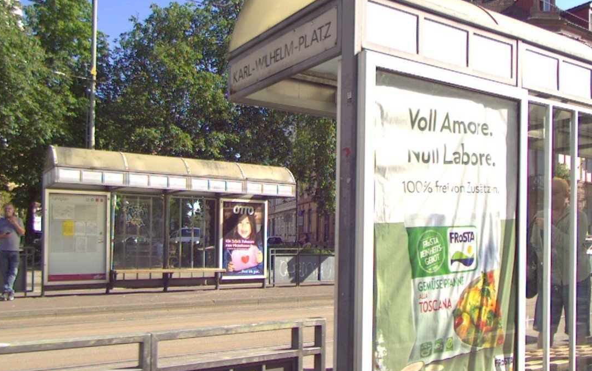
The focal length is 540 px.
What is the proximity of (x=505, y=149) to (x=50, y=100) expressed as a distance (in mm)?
19500

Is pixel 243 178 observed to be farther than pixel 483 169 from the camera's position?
Yes

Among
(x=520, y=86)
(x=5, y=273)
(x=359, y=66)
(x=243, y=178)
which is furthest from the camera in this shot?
(x=243, y=178)

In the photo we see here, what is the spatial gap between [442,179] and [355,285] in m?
0.79

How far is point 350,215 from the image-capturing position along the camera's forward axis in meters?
2.66

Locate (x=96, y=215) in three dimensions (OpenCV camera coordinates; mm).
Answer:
(-4236, 611, 11266)

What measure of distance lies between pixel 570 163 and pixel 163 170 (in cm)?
834

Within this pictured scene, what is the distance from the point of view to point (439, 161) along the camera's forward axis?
3.01m

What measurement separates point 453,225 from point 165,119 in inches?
878

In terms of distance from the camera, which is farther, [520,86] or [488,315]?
[520,86]

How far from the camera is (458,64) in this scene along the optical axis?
10.3 feet

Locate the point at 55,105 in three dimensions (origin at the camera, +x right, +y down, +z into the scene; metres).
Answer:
(-8.59, -2.75, 19.18)

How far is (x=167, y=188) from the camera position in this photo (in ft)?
40.2

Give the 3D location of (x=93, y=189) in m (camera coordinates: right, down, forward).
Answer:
(-4.25, 0.08, 11.21)

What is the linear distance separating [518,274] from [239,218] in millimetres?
10205

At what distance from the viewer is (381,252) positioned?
2.73 meters

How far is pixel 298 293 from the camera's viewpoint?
467 inches

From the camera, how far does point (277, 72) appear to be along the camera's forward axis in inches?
128

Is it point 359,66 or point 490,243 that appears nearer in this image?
point 359,66

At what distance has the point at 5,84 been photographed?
56.4 ft

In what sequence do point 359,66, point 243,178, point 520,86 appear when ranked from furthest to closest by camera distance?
point 243,178
point 520,86
point 359,66

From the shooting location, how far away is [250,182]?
11956 mm

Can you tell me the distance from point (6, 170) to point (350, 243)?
82.3 feet
